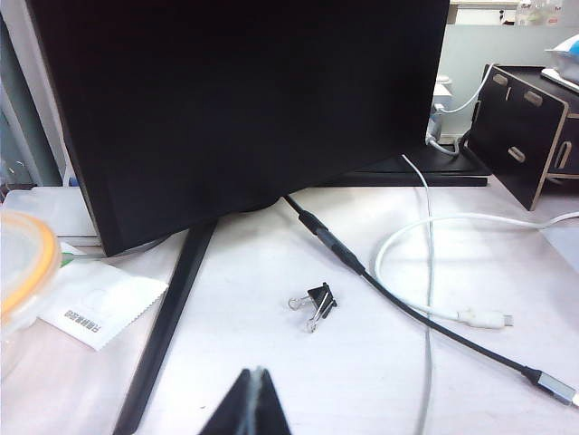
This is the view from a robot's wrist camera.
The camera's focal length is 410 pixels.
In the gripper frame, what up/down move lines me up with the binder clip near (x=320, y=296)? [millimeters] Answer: Down: 122 mm
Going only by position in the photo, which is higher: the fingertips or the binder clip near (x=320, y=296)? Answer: The binder clip near (x=320, y=296)
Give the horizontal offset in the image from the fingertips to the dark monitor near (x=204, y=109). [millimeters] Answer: Left: 60 mm
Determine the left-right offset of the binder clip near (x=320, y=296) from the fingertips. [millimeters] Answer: Right: 25 mm
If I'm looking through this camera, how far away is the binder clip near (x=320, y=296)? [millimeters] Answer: 308 mm
